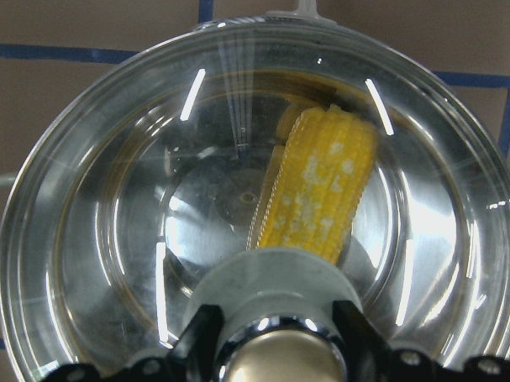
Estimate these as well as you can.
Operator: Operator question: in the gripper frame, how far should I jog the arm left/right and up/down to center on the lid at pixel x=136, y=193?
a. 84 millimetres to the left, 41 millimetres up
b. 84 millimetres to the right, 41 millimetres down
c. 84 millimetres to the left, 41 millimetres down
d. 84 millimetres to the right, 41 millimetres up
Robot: a
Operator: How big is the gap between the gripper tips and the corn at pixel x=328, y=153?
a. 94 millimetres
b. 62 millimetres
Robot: a
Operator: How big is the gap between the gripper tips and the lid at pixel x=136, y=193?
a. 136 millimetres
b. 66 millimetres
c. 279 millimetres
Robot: a
